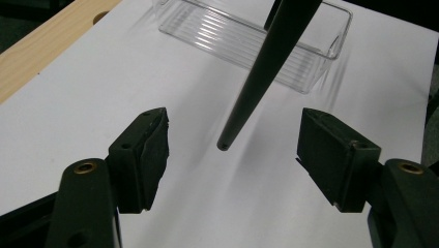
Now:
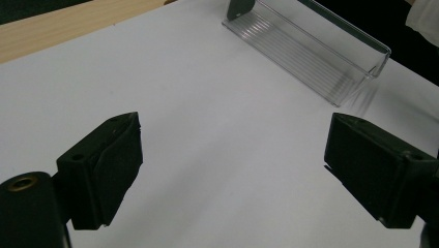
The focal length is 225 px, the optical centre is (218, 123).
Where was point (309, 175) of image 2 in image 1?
[283, 188]
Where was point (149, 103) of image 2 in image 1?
hidden
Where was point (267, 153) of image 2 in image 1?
[234, 177]
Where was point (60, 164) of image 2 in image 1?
on the gripper
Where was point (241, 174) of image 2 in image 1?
[209, 211]
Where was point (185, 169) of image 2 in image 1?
[148, 225]
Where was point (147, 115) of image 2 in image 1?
hidden
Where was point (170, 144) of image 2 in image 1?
hidden
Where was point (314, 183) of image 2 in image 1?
[289, 196]
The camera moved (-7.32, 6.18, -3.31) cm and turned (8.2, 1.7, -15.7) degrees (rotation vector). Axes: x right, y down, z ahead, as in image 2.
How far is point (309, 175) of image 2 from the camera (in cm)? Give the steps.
Match in image 1: (283, 188)
Lens distortion: small
With the camera's turn undone = (283, 188) rotated by (-8.2, -1.7, 15.7) degrees = (254, 239)
Shift in y = 239 - 175 = 64 px
Pixels from centre = 239 - 123 = 116 px
Depth = (focal length * move down - pixels from centre * move ahead) / shift = (225 * 6.18 - 116 * (-3.31)) / 64 = (1390.5 - (-383.96)) / 64 = 1774.46 / 64 = 27.7 cm
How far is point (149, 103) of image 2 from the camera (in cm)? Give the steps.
Match in image 1: hidden, so can't triangulate
Estimated depth ≈ 27.9 cm
